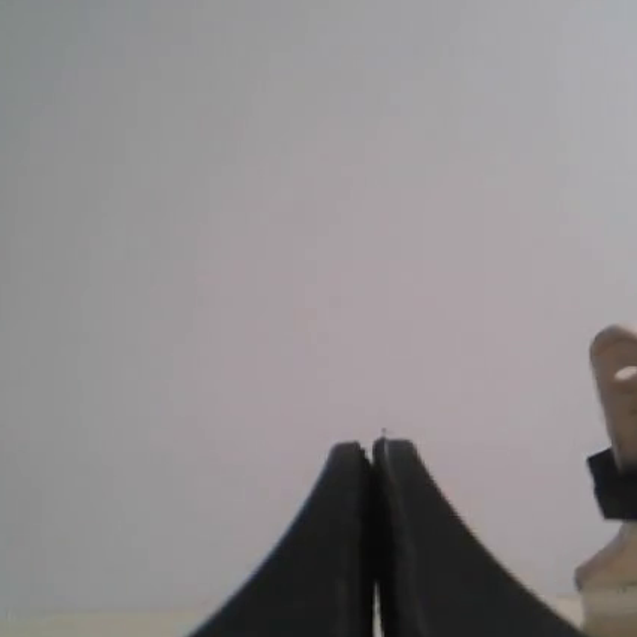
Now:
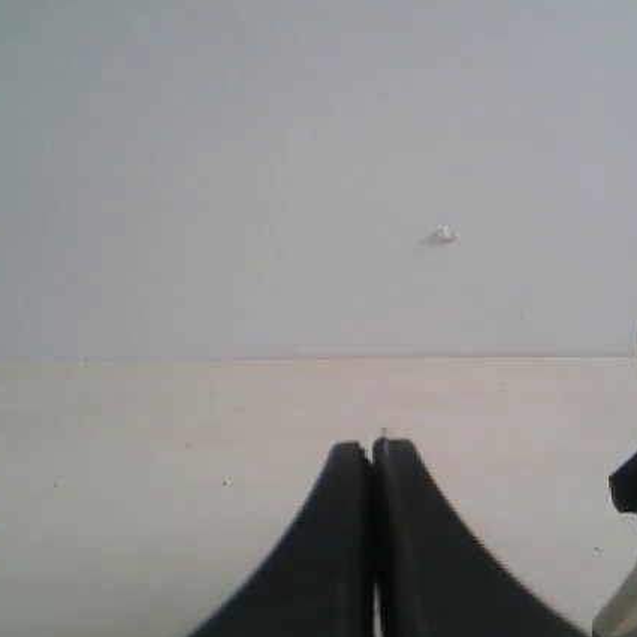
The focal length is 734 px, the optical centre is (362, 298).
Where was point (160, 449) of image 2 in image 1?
out of view
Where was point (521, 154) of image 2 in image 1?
[458, 406]
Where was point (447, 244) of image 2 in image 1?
hidden
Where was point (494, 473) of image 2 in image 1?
out of view
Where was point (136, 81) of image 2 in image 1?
[92, 342]
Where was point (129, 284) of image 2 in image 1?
[63, 543]
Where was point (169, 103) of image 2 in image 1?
[122, 362]
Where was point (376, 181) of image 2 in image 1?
[320, 432]
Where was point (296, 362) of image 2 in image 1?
hidden
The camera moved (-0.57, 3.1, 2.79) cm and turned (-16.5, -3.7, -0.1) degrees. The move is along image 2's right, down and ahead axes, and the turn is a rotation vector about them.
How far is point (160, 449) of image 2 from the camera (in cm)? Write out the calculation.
Match in image 1: out of view, so can't triangulate
Estimated depth ≈ 55.3 cm
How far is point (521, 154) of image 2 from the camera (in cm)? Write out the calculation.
Match in image 1: (458, 406)
Lens distortion: small
With the camera's turn undone = (458, 406) rotated by (16.5, 3.7, 0.1) degrees = (507, 193)
Shift in y = 193 - 154 = 39 px
Pixels from centre = 193 - 298 = -105 px
Depth = (focal length × move down - pixels from centre × move ahead) / shift = (734 × 3.1 - (-105) × 2.79) / 39 = (2275.4 - (-292.95)) / 39 = 2568.35 / 39 = 65.9 cm
